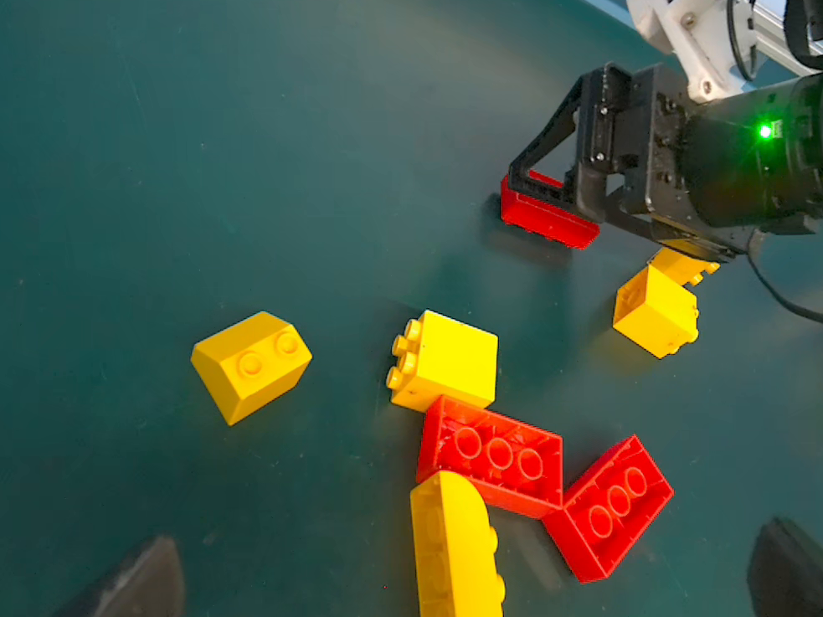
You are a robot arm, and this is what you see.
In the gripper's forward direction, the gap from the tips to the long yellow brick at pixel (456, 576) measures 0.066m.
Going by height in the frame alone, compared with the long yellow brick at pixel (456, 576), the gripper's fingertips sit higher.
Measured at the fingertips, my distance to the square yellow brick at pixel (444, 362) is 0.152m.
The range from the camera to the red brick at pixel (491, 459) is 0.251m.
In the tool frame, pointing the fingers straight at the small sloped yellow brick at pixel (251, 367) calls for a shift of 0.074m left and 0.050m down.
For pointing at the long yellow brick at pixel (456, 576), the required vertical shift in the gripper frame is down.
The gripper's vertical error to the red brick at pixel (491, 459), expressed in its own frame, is 0.111m down.
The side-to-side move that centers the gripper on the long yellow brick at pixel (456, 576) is 0.002m right.
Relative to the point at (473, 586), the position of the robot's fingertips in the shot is higher.
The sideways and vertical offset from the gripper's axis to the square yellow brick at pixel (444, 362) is 0.003m left and 0.072m down.
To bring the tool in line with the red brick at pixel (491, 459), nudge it right.
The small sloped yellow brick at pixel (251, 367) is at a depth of 0.210m.
